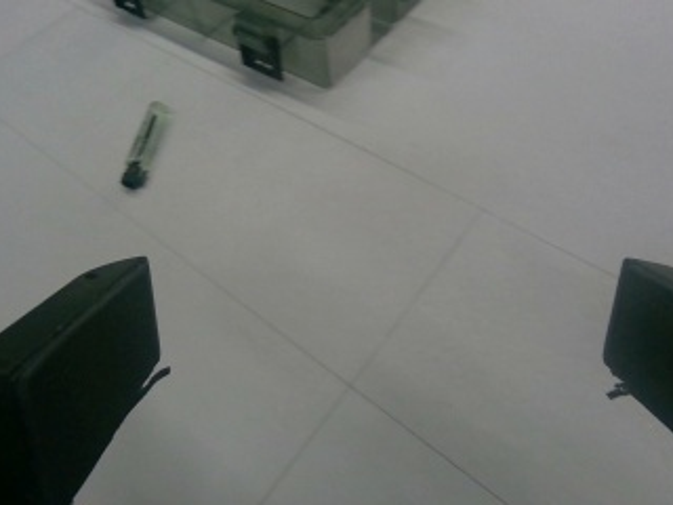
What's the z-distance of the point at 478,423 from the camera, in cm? The depth is 15.4cm.
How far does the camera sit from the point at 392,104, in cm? 23.1cm.
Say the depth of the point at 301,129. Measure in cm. Maybe 22.9cm.
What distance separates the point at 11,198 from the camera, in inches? 8.9in, roughly.
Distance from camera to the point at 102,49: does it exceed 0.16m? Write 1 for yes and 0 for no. 1
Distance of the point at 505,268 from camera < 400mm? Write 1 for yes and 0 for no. 1
